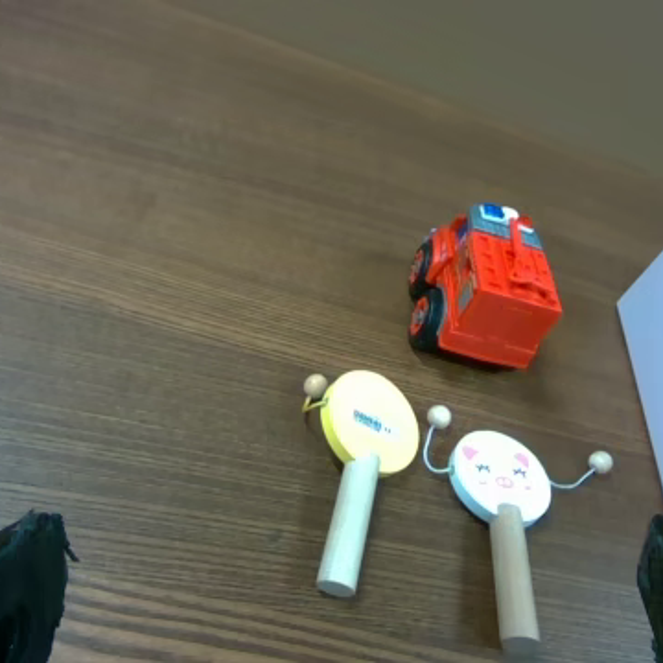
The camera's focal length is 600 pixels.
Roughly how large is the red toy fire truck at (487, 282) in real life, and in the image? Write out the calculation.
Physical size ≈ 8.6 cm
Endpoints: (472, 359), (503, 206)
Size in the image = √((503 − 472)² + (359 − 206)²) = 156 px
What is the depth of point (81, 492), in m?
0.23
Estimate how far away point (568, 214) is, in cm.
50.6
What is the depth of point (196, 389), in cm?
27.2
